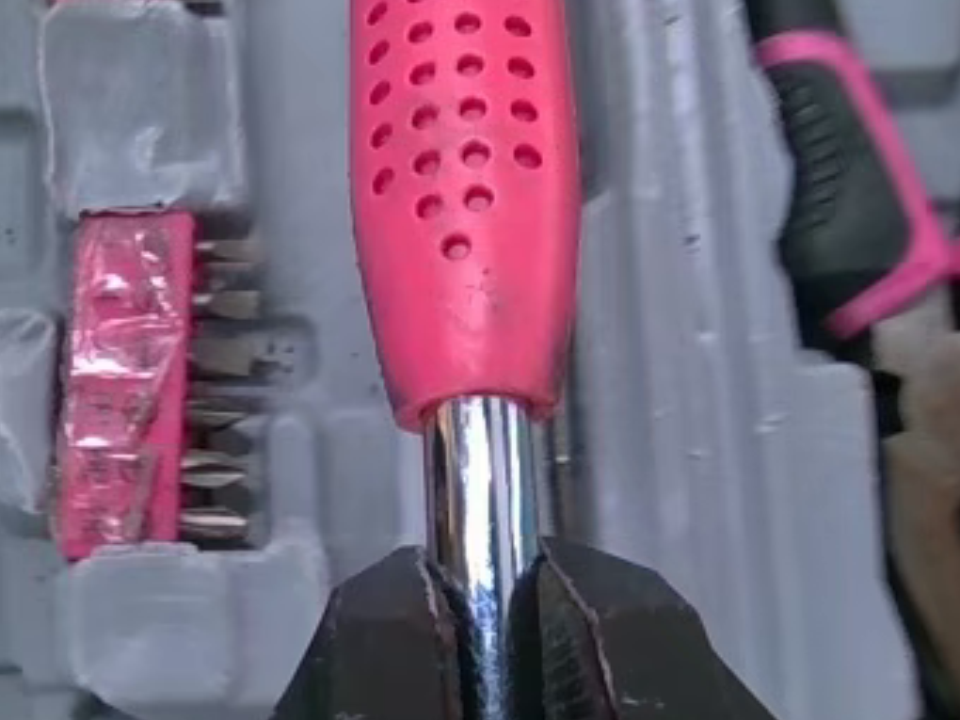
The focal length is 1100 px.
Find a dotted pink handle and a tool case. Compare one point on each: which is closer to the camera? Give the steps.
Dotted pink handle: at (461, 77), depth ≈ 10.6 cm
Tool case: at (29, 715), depth ≈ 14.7 cm
Comparison: 10.6 < 14.7
Closer to the camera: dotted pink handle
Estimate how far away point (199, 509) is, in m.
0.148
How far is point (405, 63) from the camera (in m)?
0.108
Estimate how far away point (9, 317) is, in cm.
15.0
